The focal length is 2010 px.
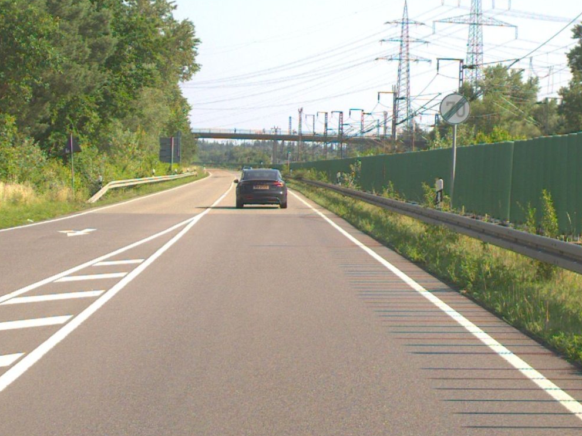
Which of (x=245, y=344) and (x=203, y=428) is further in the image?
(x=245, y=344)

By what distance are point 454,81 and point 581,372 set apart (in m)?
23.8

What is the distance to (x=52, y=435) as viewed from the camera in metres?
11.3

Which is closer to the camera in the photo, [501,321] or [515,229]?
[501,321]

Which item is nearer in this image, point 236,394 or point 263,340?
point 236,394

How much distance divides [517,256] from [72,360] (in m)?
12.4

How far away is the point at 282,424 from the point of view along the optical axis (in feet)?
38.4

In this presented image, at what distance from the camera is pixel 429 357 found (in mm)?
15818

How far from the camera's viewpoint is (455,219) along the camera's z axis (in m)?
38.1

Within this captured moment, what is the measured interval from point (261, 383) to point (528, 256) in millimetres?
15028

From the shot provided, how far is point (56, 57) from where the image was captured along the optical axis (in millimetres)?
74010

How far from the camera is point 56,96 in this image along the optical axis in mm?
79043

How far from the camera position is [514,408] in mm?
12721

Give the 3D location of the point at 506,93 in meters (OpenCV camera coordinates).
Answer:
(4.09, -2.35, 38.18)

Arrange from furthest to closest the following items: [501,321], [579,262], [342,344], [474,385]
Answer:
[579,262] → [501,321] → [342,344] → [474,385]

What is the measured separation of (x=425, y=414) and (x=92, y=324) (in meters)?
6.99

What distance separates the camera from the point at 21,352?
51.9 ft

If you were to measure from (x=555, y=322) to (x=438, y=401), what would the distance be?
5.51 meters

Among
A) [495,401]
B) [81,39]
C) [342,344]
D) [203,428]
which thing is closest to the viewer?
[203,428]

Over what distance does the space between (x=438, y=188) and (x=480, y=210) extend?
10.2m

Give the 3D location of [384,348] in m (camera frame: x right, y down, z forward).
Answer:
(0.77, 1.07, 16.63)

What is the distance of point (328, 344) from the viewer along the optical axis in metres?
17.0

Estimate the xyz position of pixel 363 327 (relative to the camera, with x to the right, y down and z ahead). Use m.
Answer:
(0.67, 1.01, 18.74)
